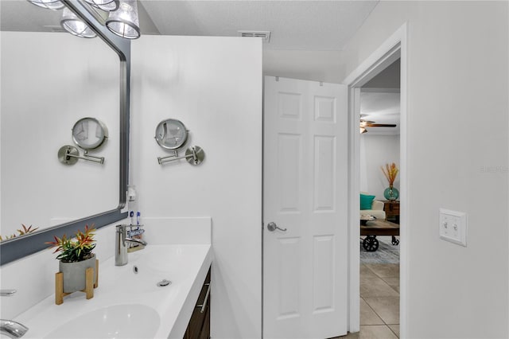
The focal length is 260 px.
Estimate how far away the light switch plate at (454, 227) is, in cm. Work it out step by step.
Opposite edges: (453, 210), (453, 243)
Physical span ~ 13.6 cm
Span in the image = 243 - 210 = 33 px
Distance from the camera = focal length * physical span / span in the image = 260 * 13.6 / 33 = 107.2 cm
